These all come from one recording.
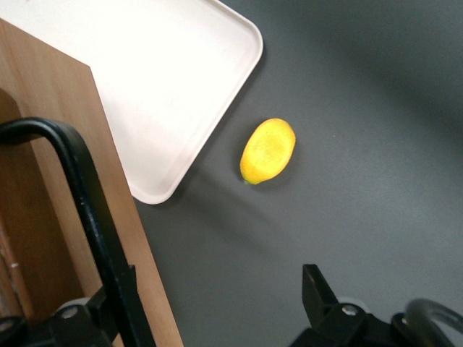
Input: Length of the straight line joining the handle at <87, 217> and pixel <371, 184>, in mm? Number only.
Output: 340
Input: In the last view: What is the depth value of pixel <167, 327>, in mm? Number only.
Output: 204
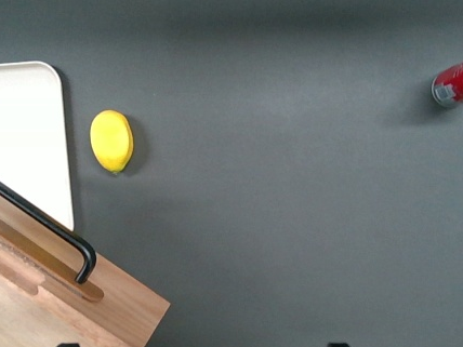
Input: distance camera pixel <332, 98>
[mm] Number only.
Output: 605
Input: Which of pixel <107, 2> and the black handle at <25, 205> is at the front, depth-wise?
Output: black handle at <25, 205>
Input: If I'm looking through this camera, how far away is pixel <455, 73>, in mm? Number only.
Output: 537
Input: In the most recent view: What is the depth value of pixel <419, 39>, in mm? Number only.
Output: 604
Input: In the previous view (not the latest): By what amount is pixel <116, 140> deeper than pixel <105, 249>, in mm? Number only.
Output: 272
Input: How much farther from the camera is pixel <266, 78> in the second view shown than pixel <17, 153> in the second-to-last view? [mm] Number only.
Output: 478
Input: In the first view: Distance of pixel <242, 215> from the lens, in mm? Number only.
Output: 375
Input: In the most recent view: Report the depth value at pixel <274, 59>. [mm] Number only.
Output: 605
